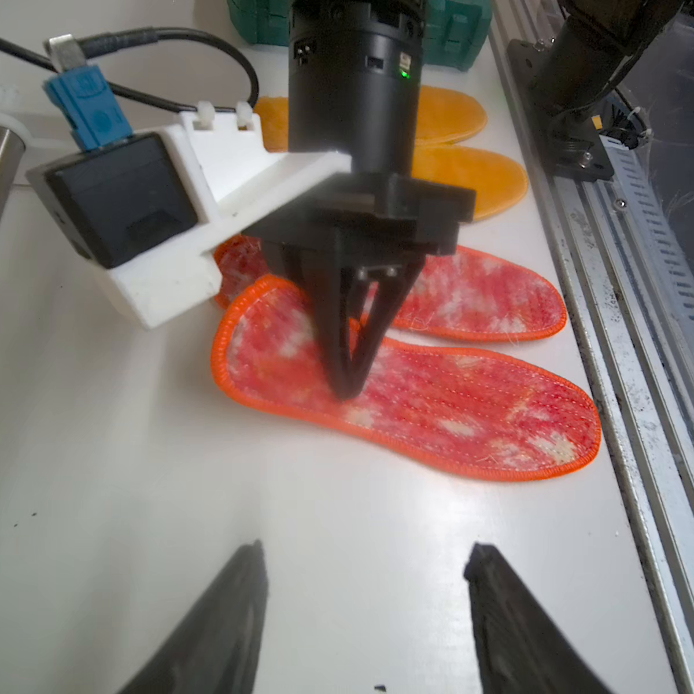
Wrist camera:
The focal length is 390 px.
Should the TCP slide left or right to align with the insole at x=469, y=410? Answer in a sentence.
To grasp the insole at x=469, y=410, the jaws have to slide right.
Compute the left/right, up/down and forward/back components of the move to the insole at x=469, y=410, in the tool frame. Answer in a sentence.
The hand-frame displacement from the fingertips to the insole at x=469, y=410 is 5.9cm right, 4.7cm down and 12.5cm forward.
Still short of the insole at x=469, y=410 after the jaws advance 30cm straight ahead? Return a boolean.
false
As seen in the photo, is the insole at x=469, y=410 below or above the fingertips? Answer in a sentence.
The insole at x=469, y=410 appears above the fingertips in the photo.
